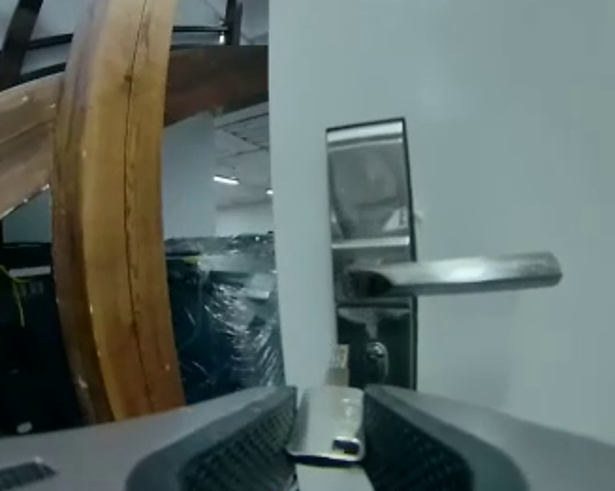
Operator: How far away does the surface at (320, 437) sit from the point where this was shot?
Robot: 9.5 centimetres
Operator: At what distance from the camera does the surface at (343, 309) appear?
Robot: 23.2 centimetres
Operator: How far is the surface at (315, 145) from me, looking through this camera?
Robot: 24.1 centimetres
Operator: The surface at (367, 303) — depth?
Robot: 22.1 centimetres
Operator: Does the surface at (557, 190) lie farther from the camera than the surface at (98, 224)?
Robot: no
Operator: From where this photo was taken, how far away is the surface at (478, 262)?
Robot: 14.2 centimetres
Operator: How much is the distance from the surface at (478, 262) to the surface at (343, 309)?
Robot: 12.0 centimetres
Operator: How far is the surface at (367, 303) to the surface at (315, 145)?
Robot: 14.2 centimetres
